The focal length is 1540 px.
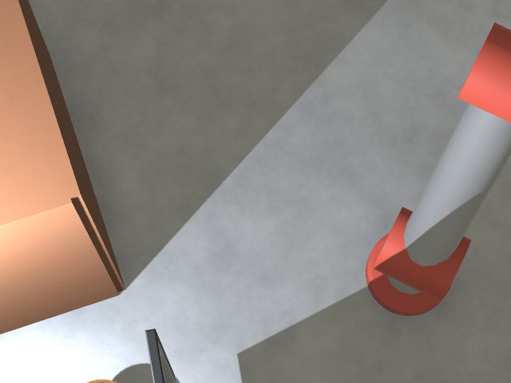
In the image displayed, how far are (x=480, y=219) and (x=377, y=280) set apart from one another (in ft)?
0.469

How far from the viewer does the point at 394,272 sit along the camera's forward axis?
1529 mm

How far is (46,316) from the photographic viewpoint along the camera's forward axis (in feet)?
5.391

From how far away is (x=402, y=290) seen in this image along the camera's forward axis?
1.622 m

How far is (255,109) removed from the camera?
1712 millimetres

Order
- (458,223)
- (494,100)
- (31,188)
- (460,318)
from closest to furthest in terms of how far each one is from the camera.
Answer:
1. (31,188)
2. (494,100)
3. (458,223)
4. (460,318)

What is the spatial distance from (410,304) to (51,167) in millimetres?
563

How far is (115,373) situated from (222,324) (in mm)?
126

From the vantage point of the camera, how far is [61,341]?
165.5cm

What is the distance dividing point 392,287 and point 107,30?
0.431m

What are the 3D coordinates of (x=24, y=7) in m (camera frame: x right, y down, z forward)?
(-0.198, -0.158, 1.322)

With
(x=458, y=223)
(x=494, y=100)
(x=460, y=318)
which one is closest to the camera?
(x=494, y=100)

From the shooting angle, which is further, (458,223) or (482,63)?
(458,223)

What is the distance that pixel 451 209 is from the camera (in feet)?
4.666

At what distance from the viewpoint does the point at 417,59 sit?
1727 millimetres

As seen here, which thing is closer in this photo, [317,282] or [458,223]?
[458,223]

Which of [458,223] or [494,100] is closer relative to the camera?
[494,100]

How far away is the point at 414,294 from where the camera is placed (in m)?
1.635

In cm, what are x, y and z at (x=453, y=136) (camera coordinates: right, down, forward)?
(17.6, -4.9, 137.3)

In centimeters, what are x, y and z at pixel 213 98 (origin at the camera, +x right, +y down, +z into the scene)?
(-4.7, -10.3, 171.4)

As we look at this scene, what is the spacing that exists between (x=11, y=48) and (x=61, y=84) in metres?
0.504

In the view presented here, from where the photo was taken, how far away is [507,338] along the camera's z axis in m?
1.661

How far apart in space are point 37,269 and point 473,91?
0.422 m
